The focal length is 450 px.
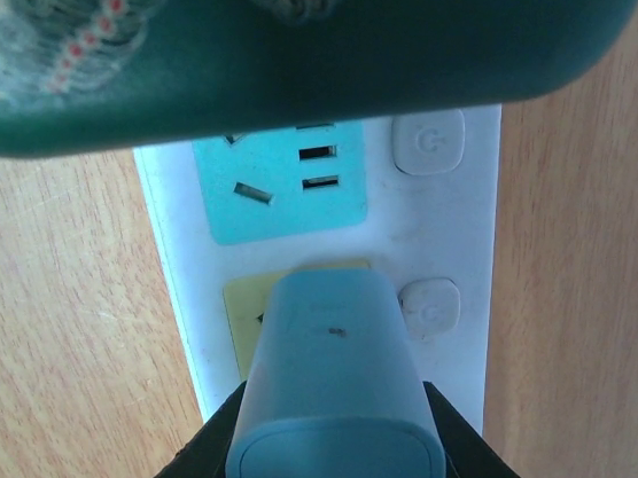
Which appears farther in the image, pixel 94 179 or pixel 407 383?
pixel 94 179

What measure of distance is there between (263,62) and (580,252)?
15.3 centimetres

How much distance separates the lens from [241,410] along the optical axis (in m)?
0.066

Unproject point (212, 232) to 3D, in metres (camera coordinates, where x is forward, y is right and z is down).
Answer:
(0.095, -0.022, -0.001)

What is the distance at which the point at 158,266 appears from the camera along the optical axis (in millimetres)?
127

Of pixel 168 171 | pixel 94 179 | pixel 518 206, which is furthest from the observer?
pixel 518 206

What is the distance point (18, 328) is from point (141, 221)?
4.7 centimetres

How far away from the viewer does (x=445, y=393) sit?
0.402 feet

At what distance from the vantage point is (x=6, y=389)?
133 mm

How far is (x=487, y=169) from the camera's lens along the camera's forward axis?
100mm

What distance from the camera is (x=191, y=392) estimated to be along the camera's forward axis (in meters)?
0.144

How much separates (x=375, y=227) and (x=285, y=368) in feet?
0.140

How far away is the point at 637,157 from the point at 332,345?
13.0 centimetres

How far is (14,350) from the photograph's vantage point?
0.129 meters

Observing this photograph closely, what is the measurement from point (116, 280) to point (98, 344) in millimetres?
22

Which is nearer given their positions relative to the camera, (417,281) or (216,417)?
(216,417)

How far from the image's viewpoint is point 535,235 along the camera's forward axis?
14.5cm

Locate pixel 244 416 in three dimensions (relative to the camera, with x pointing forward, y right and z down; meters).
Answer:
(0.064, -0.010, 0.025)

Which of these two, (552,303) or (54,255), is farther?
(552,303)

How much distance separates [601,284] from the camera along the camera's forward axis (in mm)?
157

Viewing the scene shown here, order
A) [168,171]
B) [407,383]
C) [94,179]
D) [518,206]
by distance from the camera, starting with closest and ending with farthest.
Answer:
[407,383] < [168,171] < [94,179] < [518,206]

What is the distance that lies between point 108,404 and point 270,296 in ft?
0.275

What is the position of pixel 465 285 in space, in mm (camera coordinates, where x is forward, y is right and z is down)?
(110, 36, 12)
